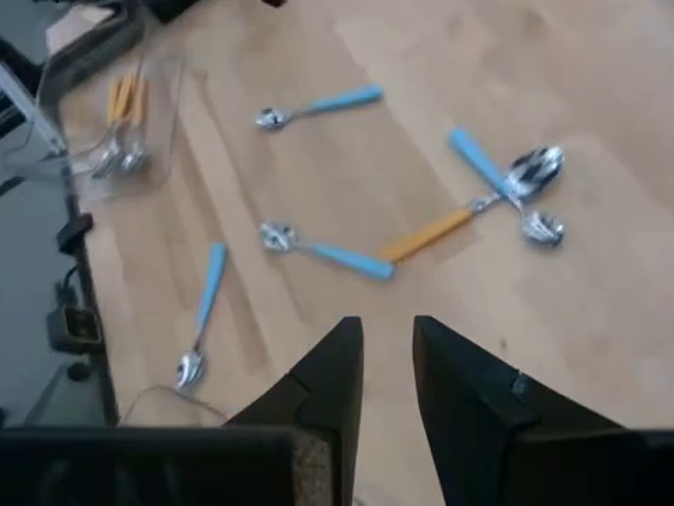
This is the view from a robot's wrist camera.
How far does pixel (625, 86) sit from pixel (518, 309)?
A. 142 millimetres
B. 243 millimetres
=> B
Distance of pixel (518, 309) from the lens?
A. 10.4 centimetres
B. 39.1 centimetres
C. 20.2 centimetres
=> B
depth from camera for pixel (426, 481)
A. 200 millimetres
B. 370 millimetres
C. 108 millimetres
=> B
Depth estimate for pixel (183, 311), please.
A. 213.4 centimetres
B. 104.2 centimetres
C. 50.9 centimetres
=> C
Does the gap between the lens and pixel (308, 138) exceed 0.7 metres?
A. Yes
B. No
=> B
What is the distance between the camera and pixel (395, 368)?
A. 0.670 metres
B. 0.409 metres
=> B
